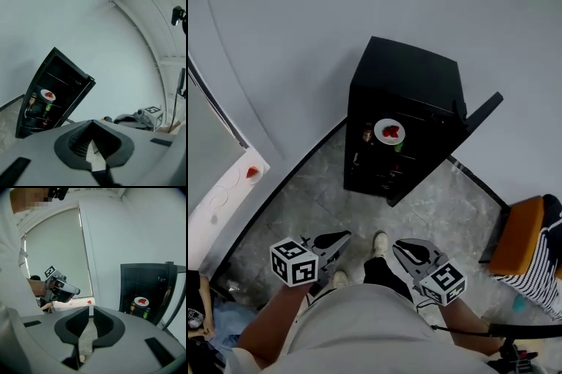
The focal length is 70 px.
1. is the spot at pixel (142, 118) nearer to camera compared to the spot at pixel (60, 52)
yes
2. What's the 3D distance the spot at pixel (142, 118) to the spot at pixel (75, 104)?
around 50.3 cm
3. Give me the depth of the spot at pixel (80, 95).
around 55.9 cm
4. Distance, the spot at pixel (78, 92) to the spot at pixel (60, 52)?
around 34.5 cm
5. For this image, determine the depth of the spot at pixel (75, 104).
around 57.4 cm
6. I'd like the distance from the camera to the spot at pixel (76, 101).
around 56.4 cm
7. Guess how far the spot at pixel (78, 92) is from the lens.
around 56.6 cm
